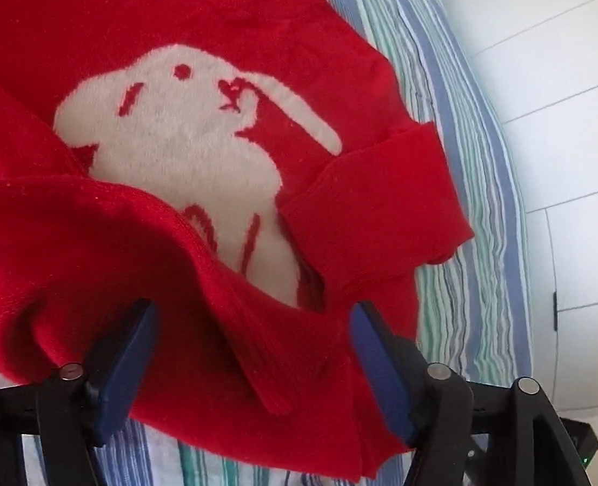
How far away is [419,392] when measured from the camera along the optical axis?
73mm

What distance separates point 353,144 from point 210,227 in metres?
0.138

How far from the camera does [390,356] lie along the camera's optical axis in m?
0.086

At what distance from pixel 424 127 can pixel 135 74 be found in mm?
243

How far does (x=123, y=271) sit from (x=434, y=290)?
0.286 metres

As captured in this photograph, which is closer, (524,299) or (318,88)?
(318,88)

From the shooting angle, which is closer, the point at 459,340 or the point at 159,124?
the point at 159,124

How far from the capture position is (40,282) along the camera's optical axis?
88mm

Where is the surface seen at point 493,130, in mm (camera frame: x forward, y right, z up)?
(546, 391, 208)

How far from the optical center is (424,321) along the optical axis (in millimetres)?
289

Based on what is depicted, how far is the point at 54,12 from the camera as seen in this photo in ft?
0.367

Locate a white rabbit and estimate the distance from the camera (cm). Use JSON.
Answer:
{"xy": [193, 151], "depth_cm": 16.1}

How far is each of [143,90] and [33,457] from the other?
18.9 cm

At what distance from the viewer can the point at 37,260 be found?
0.088 meters

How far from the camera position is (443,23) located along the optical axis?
586mm

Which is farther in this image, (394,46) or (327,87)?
(394,46)

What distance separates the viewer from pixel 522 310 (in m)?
0.498

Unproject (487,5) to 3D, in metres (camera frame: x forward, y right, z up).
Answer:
(1.162, 1.021, 1.146)

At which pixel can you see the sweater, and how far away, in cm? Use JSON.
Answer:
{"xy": [52, 37], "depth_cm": 11.3}
